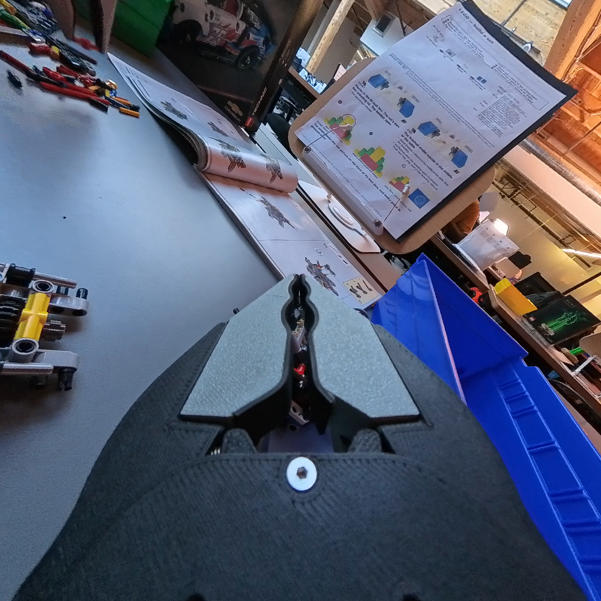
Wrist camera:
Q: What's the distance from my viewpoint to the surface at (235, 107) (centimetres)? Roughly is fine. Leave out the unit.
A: 55
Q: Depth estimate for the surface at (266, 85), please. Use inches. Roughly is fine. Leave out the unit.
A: 21
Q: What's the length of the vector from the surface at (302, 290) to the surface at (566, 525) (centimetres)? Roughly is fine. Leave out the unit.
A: 31
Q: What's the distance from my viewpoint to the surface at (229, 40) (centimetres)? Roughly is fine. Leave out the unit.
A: 51
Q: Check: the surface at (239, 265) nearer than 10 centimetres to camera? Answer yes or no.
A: no
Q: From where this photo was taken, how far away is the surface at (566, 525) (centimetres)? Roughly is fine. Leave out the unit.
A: 21
